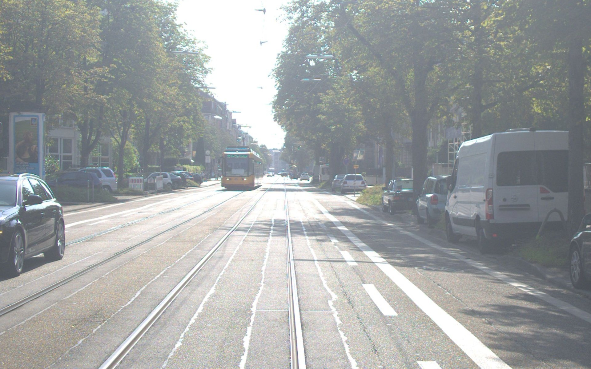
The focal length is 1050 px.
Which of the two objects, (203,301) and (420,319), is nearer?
(420,319)

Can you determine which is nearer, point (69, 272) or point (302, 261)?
point (69, 272)

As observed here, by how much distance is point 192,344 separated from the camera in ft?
30.1

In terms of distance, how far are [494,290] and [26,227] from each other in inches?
264

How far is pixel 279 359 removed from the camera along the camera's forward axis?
27.7ft

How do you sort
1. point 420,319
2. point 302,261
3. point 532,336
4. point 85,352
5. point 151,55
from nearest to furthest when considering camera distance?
1. point 85,352
2. point 532,336
3. point 420,319
4. point 302,261
5. point 151,55

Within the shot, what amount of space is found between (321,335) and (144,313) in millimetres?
2214

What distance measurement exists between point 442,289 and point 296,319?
3.68 metres

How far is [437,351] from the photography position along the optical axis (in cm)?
897

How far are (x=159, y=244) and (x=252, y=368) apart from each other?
43.5 ft

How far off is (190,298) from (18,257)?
382 cm

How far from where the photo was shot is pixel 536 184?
20.9 m

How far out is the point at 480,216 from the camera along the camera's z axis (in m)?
22.5

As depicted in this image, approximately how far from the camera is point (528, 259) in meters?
18.6

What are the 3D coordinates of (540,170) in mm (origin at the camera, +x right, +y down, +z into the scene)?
(4891, -195, 20924)

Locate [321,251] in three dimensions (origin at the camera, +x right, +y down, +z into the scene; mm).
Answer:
(544, 1339, 20183)

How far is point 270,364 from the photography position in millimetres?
8180

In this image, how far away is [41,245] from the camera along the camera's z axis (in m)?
15.6

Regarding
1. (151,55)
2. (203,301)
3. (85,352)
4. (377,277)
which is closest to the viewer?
(85,352)

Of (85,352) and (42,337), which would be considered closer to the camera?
(85,352)

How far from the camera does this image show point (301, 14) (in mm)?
40462

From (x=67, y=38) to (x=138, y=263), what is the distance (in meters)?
31.1

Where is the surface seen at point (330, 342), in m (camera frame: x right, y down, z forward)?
(0.32, 1.42, 9.32)
